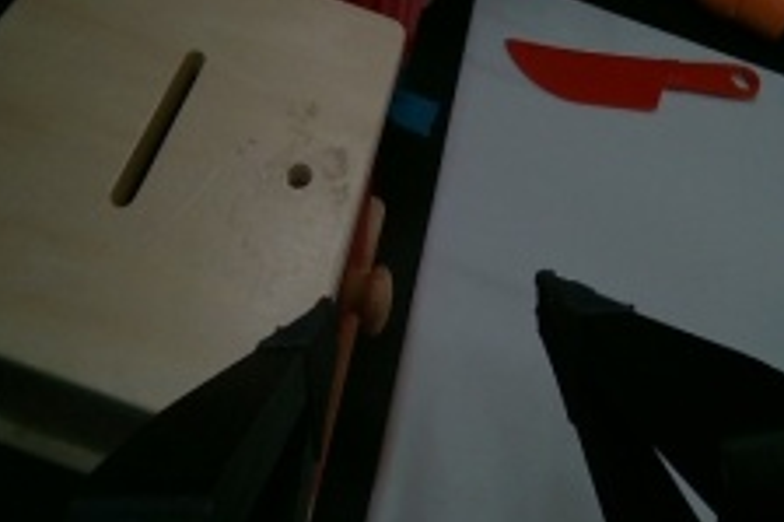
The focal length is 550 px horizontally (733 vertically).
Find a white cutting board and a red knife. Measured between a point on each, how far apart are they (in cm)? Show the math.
White cutting board: at (715, 218), depth ≈ 35.6 cm
Red knife: at (579, 75), depth ≈ 39.2 cm
Difference in the image plane ≈ 11.1 cm
Depth difference = 39.2 - 35.6 = 3.6 cm
Straight-line distance = sqrt(difference in the image plane^2 + depth difference^2) = sqrt(11.1^2 + 3.6^2) = 11.7 cm
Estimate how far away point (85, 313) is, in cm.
15.7
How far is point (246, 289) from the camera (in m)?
0.17
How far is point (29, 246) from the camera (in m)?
0.16
